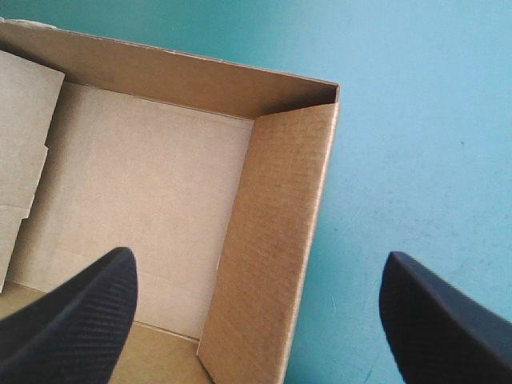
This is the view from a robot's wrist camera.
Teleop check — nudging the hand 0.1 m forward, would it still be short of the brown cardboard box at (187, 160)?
Yes
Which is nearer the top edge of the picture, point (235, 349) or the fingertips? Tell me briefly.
The fingertips are nearer the top of the picture than point (235, 349).
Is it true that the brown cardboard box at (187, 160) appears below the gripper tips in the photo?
No.
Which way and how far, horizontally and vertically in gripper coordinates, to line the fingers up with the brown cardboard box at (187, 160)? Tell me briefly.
You'd move 0.059 m to the left and 0.034 m down.
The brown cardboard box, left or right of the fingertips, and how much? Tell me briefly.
That's 0.059 m to the left.
